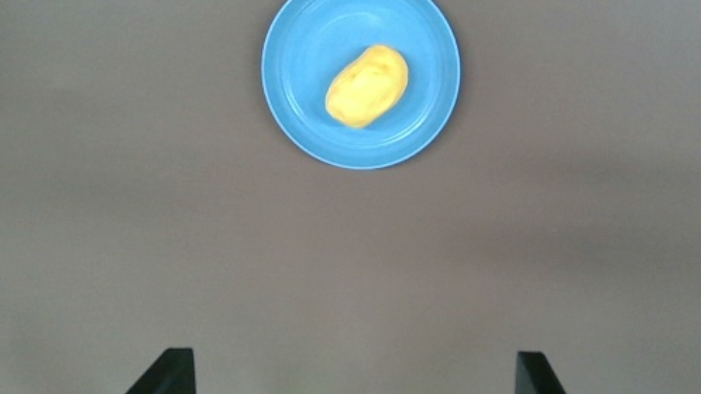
<question>What horizontal-and-vertical displacement aligns the gripper with the light-blue plate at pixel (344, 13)?
a) left 38 mm, then up 166 mm b) left 38 mm, then down 166 mm c) right 38 mm, then down 166 mm d) right 38 mm, then up 166 mm</question>
<answer>a</answer>
<question>Report the depth value at the light-blue plate.
a) 297 mm b) 87 mm c) 160 mm d) 549 mm</question>
<answer>d</answer>
<question>If the hand keeps moving straight where it points, how far until the fingertips are level with the yellow potato?
a) 250 mm b) 370 mm</question>
<answer>b</answer>
